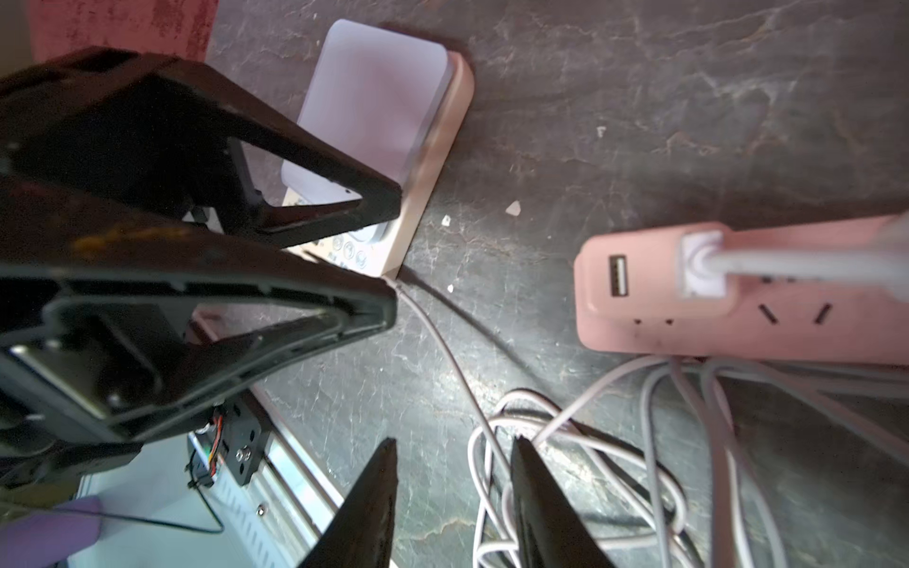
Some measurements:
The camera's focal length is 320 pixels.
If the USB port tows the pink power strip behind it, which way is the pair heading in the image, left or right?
left

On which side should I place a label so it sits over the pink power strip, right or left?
right

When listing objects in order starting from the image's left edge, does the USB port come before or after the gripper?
after

